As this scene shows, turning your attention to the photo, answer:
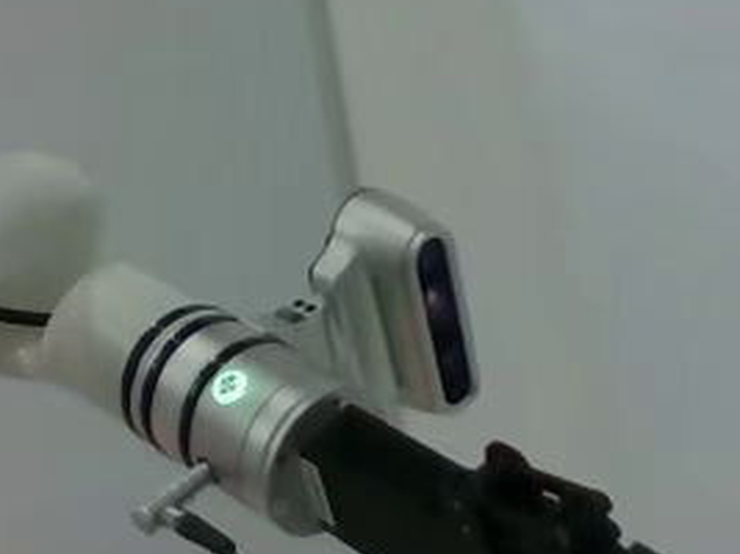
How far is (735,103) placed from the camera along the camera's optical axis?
0.93 meters

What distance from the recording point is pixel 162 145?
1563mm

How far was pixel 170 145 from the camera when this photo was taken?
156.4 cm

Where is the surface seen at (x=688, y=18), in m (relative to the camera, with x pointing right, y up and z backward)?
(0.183, 0.148, -0.964)

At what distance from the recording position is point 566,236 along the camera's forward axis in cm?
112.6

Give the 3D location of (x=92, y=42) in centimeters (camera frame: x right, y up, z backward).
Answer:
(-25.6, 21.7, -157.0)

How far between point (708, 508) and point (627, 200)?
0.647ft

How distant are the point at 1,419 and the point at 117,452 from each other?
107 mm

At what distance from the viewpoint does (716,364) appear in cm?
97.2

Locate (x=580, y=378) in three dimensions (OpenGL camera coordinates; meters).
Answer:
(0.143, -0.069, -1.130)

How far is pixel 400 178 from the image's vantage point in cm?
140.5

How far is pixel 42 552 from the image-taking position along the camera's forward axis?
4.936 feet

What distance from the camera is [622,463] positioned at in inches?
42.84

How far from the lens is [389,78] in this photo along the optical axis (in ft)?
4.61

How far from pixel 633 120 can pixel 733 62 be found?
0.370 feet
